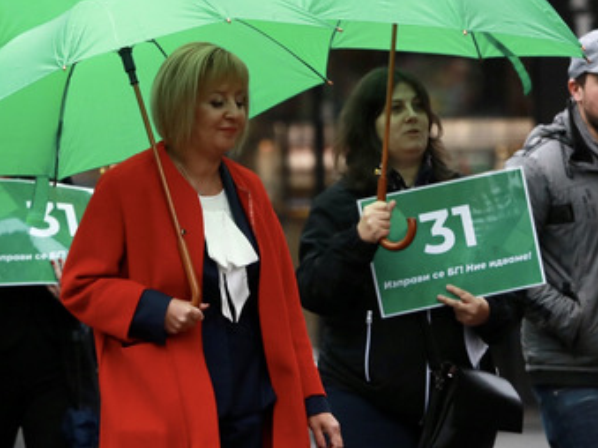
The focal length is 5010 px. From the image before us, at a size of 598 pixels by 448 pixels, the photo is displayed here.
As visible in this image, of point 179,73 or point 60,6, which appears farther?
point 60,6

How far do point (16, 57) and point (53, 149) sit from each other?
802mm

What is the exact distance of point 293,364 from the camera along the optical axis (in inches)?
524

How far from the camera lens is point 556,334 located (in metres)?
15.0

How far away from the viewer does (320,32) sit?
14.5 meters

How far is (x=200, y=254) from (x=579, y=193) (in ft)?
7.57

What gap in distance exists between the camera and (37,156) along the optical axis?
46.2ft

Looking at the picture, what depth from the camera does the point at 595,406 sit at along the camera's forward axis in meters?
15.0

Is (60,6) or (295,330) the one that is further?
(60,6)

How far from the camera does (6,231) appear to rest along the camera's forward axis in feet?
48.2

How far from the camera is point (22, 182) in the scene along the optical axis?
15.2 metres

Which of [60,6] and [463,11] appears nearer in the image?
[463,11]

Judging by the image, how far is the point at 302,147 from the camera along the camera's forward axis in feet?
132

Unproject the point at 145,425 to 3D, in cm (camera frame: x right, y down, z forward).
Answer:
(-40, 52, 1291)

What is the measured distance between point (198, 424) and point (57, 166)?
4.82 feet

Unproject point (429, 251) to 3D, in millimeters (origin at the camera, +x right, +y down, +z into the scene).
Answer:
(375, 79, 14421)

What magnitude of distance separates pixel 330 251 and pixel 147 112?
98 centimetres

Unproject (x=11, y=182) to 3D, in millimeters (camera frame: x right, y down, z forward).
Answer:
(-874, -126, 15205)

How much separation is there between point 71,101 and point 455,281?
4.05 ft

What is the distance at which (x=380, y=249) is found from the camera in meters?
14.5

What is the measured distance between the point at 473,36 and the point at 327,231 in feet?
3.70
